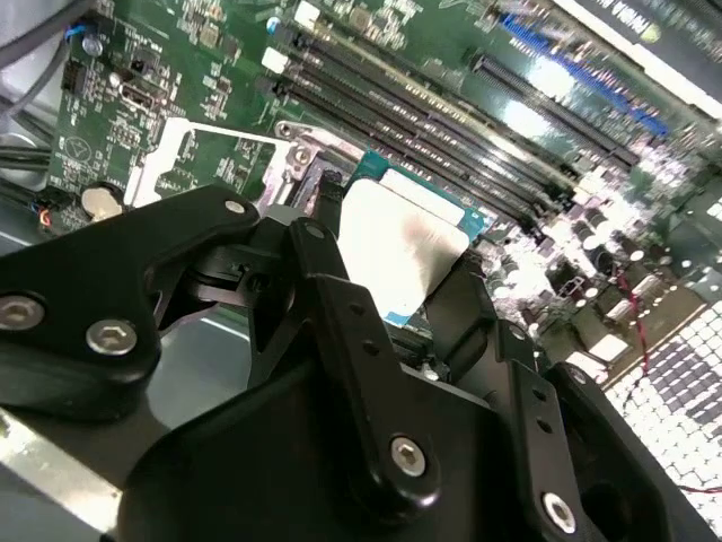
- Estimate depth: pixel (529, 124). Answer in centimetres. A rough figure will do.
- 20 centimeters
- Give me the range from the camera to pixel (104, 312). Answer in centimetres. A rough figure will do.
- 6 centimeters
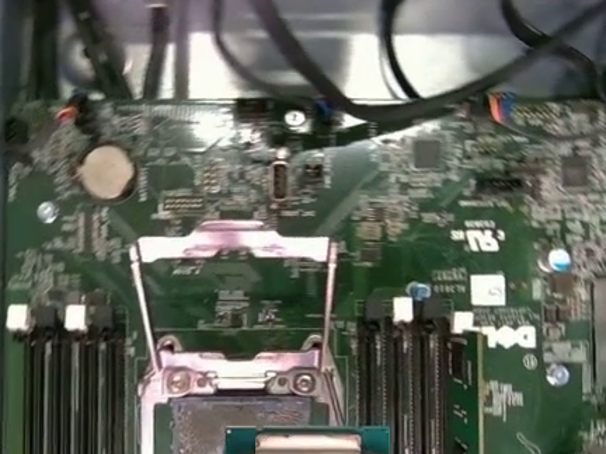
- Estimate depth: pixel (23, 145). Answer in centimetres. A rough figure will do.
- 21 centimeters
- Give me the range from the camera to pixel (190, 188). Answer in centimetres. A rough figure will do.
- 21 centimeters
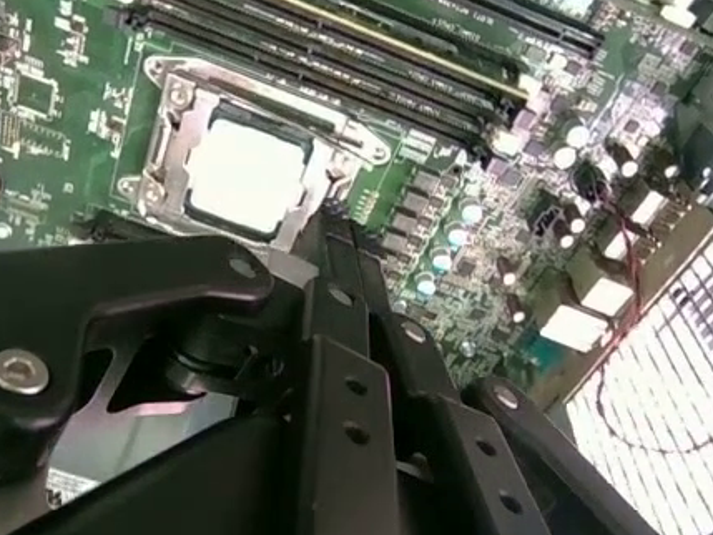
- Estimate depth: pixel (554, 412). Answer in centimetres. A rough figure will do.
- 30 centimeters
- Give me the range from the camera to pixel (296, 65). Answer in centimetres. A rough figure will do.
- 25 centimeters
